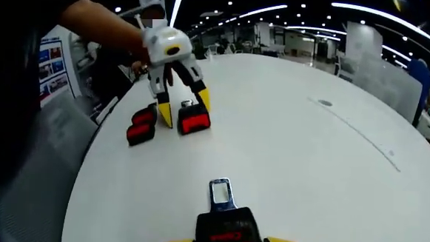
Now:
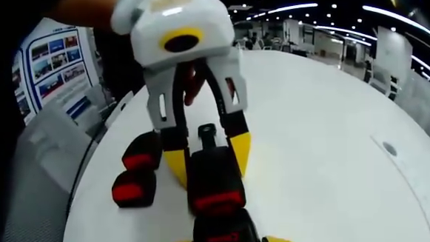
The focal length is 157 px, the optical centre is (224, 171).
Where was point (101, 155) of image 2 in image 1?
[106, 131]
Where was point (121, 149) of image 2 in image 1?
[123, 124]
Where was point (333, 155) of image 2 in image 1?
[270, 106]
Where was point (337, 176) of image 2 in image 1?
[271, 113]
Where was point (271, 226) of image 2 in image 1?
[225, 133]
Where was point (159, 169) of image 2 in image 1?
[156, 124]
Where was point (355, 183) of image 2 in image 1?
[286, 116]
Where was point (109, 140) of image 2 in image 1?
[111, 123]
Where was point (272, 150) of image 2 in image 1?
[227, 107]
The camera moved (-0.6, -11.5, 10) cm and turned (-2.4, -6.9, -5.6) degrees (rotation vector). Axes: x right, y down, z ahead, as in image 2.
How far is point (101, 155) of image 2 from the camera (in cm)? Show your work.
In image 1: (106, 131)
Lens distortion: too large to triangulate
Estimated depth ≈ 24.9 cm
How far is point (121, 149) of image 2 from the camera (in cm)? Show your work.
In image 1: (123, 124)
Lens distortion: too large to triangulate
Estimated depth ≈ 24.6 cm
